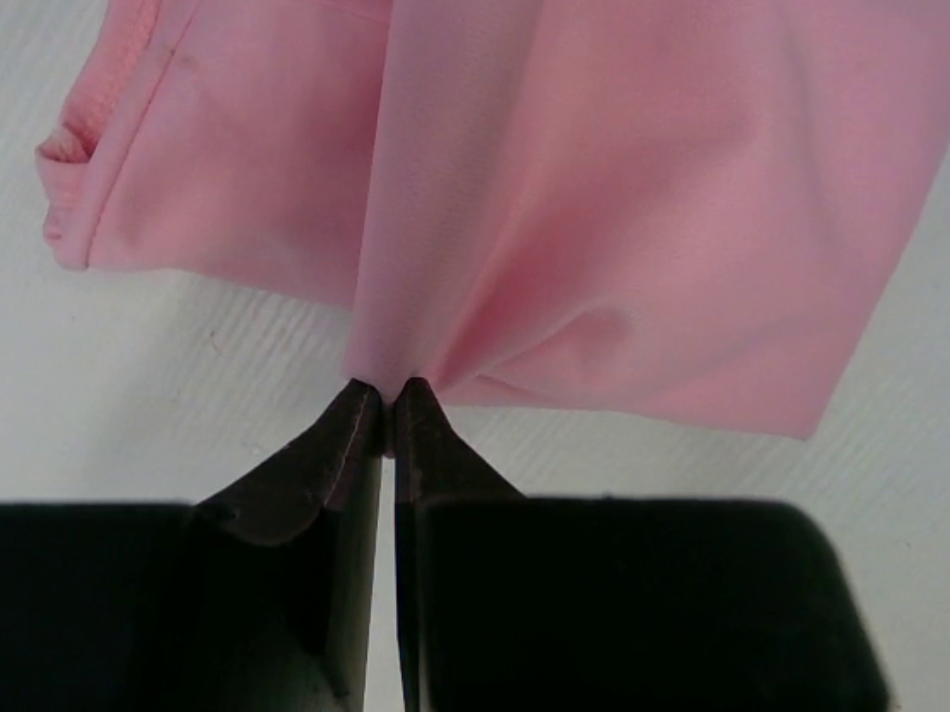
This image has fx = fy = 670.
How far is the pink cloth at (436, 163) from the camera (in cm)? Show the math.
True size: about 25.1 cm
Endpoints: (40, 163), (937, 163)
Size in pixels = 937 - 40 = 897 px
Distance from the camera = focal length * true size / size in pixels = 670 * 25.1 / 897 = 18.7 cm
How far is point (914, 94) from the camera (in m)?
0.18
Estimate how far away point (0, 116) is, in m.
0.19
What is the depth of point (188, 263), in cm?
19.1
